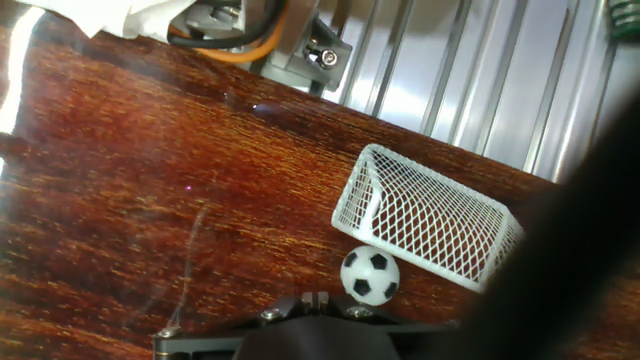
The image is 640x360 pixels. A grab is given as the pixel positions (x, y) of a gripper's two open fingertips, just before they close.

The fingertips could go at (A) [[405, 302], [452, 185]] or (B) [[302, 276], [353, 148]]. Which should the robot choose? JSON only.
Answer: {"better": "A", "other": "slips"}

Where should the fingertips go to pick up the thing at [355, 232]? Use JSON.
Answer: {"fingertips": [[402, 303], [431, 167]]}

